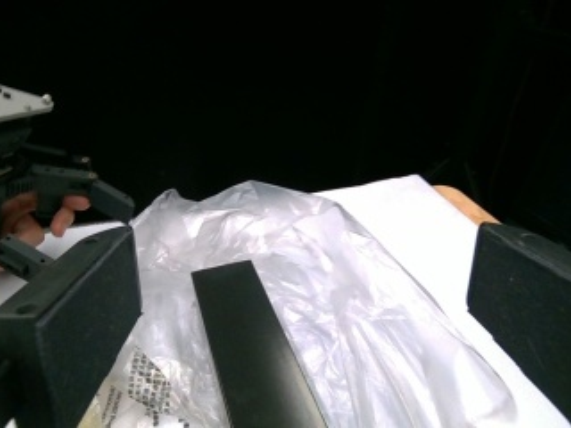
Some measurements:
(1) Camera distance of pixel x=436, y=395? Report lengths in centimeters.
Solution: 26.1 centimeters.
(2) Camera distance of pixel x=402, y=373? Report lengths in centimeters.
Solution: 28.3 centimeters.
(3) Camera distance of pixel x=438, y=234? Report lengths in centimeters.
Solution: 42.9 centimeters.
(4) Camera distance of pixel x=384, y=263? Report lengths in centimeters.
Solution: 25.4 centimeters.
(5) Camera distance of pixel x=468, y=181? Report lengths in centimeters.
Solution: 137.9 centimeters.
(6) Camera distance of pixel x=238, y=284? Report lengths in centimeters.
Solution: 28.1 centimeters.
